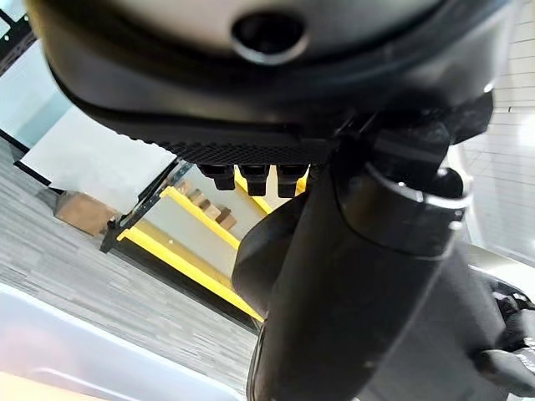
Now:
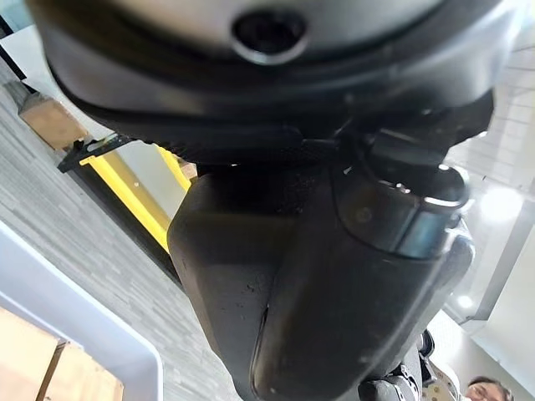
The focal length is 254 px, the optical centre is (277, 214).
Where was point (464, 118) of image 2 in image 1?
on the gripper
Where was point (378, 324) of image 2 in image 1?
on the gripper
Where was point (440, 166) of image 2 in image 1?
on the gripper
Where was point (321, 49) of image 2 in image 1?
on the gripper
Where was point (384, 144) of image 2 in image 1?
on the gripper
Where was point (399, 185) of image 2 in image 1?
moved
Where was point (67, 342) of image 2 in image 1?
out of view
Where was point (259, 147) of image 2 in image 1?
on the gripper
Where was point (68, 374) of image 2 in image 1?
out of view
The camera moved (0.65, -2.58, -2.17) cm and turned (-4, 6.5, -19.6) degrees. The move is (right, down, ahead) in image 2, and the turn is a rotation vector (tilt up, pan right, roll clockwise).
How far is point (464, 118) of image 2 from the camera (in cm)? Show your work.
In image 1: it moves with the camera, so can't triangulate
Estimated depth ≈ 5.7 cm
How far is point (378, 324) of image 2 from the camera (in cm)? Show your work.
In image 1: it moves with the camera, so can't triangulate
Estimated depth ≈ 7.8 cm
